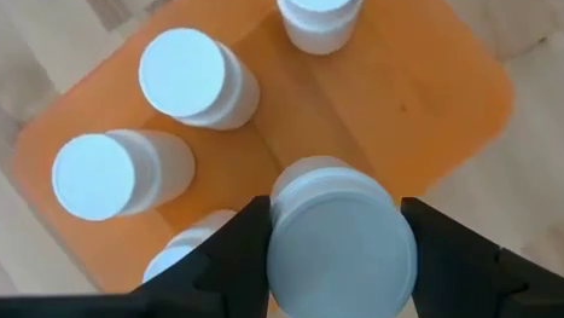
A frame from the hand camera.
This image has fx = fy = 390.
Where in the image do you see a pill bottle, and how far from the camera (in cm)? column 342, row 252, 9.0 centimetres
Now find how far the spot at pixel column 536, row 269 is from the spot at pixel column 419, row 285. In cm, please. 2.9 centimetres
